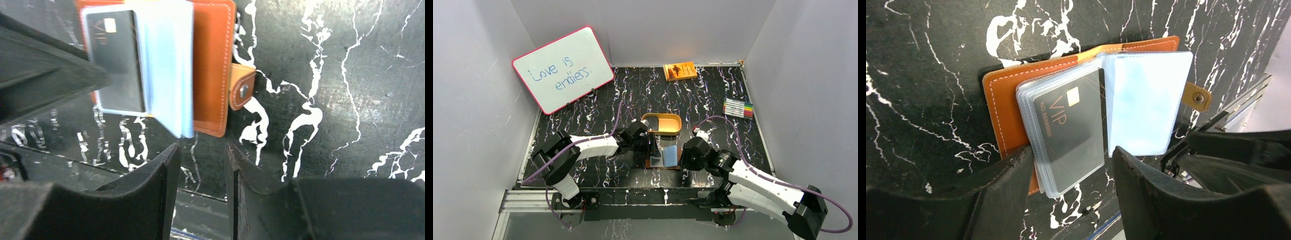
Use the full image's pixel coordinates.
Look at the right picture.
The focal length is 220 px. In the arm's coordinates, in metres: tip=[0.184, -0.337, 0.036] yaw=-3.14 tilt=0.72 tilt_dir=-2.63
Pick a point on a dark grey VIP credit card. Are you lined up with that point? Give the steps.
Dark grey VIP credit card: at (1069, 125)
Going straight down, the gripper lands at: (1068, 145)
Gap right in the picture ≈ 0.001 m
Gap up in the picture ≈ 0.017 m
Picture right, in the arm's axes = (cos(yaw), sin(yaw)) = (cos(-3.14), sin(-3.14)) = (-1.000, -0.002)
Picture up, in the arm's axes = (-sin(yaw), cos(yaw)) = (0.002, -1.000)
Move = gap right × picture right + gap up × picture up = 0.001 × (-1.000, -0.002) + 0.017 × (0.002, -1.000) = (-0.001, -0.017) m
Goal = tip + move = (0.184, -0.337) + (-0.001, -0.017) = (0.183, -0.354) m
Distance to move = √((-0.001)² + (-0.017)²) = 0.017 m
Lined up (within 0.02 m)? 0.017 < 0.02, so yes
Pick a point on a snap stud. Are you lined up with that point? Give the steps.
Snap stud: at (1197, 98)
Going straight down, the gripper lands at: (1068, 145)
Gap right in the picture ≈ 0.133 m
Gap up in the picture ≈ 0.008 m
Picture right, in the arm's axes = (cos(yaw), sin(yaw)) = (cos(-3.14), sin(-3.14)) = (-1.000, -0.002)
Picture up, in the arm's axes = (-sin(yaw), cos(yaw)) = (0.002, -1.000)
Move = gap right × picture right + gap up × picture up = 0.133 × (-1.000, -0.002) + 0.008 × (0.002, -1.000) = (-0.133, -0.008) m
Goal = tip + move = (0.184, -0.337) + (-0.133, -0.008) = (0.051, -0.345) m
Distance to move = √((-0.133)² + (-0.008)²) = 0.133 m
Lined up (within 0.02 m)? 0.133 ≥ 0.02, so no
